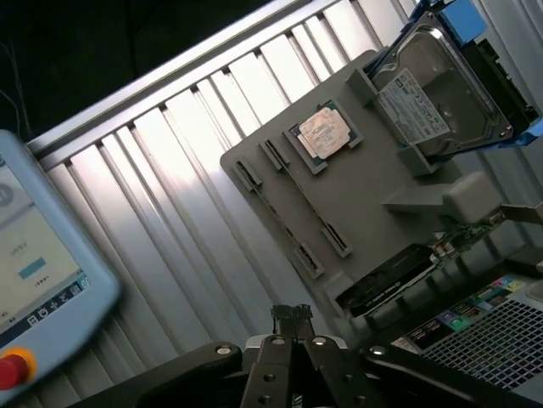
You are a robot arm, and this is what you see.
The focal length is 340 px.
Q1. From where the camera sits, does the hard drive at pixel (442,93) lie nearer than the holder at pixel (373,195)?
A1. yes

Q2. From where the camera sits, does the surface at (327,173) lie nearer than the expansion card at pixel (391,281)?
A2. no

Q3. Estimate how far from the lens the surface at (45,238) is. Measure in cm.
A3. 32.8 cm

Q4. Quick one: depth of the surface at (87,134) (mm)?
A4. 358 mm

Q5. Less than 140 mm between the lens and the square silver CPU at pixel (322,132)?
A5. no

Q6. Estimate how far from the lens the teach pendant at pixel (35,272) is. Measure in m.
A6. 0.328 m

